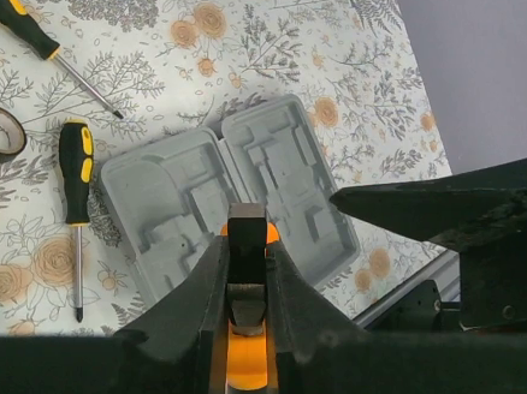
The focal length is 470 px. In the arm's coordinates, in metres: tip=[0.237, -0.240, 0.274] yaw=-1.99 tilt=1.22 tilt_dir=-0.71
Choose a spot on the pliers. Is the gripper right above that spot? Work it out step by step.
Pliers: at (247, 362)
Where the gripper would land: (32, 280)
Error right in the image ≈ 0.009 m
Error up in the image ≈ -0.037 m
Image right, in the arm's axes = (cos(yaw), sin(yaw)) = (cos(-1.99), sin(-1.99)) = (-0.407, -0.913)
Image up, in the arm's axes = (-sin(yaw), cos(yaw)) = (0.913, -0.407)
Move = error right · image right + error up · image up = 0.009 · (-0.407, -0.913) + (-0.037) · (0.913, -0.407) = (-0.037, 0.007) m
Goal = tip + move = (0.237, -0.240) + (-0.037, 0.007) = (0.200, -0.233) m
Length of the move = √((-0.037)² + 0.007²) = 0.038 m
Lined up (within 0.02 m)? 0.038 ≥ 0.02, so no
